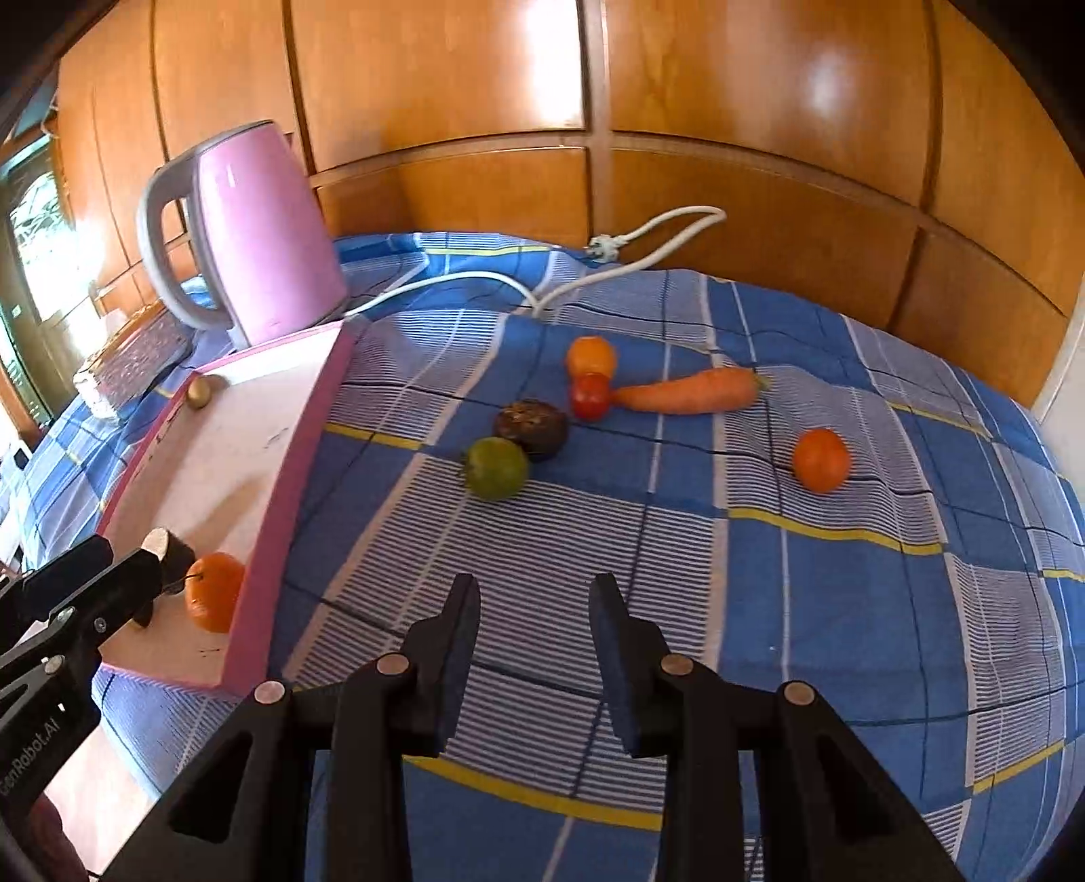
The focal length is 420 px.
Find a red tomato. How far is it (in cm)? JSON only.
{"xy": [589, 393], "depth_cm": 24.7}
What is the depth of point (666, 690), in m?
0.072
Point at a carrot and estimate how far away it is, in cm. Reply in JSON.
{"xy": [713, 390], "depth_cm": 24.5}
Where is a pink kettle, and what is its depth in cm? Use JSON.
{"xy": [265, 252], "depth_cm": 28.1}
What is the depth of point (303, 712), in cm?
6.4
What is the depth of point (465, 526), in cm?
20.6
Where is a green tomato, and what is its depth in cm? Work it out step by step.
Pixel: (495, 463)
Opposite edges: (463, 468), (529, 468)
Apparent size = 529 − 463 = 66 px
Physical size ≈ 3.2 cm
Distance = focal length × physical size / apparent size = 420 × 3.2 / 66 = 20.4 cm
